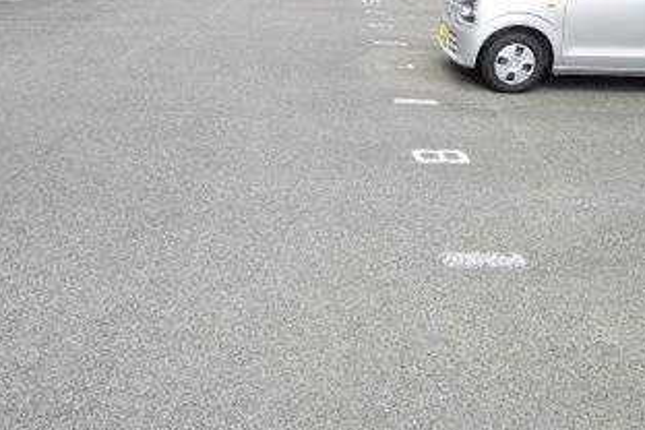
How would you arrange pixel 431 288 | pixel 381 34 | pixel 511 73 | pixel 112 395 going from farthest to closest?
pixel 381 34 > pixel 511 73 > pixel 431 288 > pixel 112 395

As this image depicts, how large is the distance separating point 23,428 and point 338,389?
3.65ft

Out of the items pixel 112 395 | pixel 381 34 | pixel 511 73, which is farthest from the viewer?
pixel 381 34

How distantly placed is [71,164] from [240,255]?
184 centimetres

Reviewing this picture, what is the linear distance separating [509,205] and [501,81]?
2.73 m

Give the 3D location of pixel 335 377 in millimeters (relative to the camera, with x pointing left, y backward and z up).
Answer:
(-64, -2480, -631)

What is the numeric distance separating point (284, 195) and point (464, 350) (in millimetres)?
1737

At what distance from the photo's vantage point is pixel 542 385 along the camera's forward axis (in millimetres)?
2445

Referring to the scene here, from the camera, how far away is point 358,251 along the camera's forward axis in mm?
3335

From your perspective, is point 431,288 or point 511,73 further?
point 511,73

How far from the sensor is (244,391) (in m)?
2.41

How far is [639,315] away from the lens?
112 inches

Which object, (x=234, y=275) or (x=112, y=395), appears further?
(x=234, y=275)

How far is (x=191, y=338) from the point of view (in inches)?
106

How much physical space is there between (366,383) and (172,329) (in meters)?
0.89

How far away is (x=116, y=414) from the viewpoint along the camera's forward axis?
2324 mm

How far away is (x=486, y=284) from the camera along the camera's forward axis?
3057 millimetres

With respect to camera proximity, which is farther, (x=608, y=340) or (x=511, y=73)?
(x=511, y=73)

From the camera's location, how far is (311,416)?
2302 mm

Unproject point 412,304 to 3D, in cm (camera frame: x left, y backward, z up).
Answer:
(-43, -289, -41)

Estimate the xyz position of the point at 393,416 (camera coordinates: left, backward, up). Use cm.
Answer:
(-27, -230, -73)

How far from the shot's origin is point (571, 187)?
13.6 feet

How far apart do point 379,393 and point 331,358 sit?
26 cm
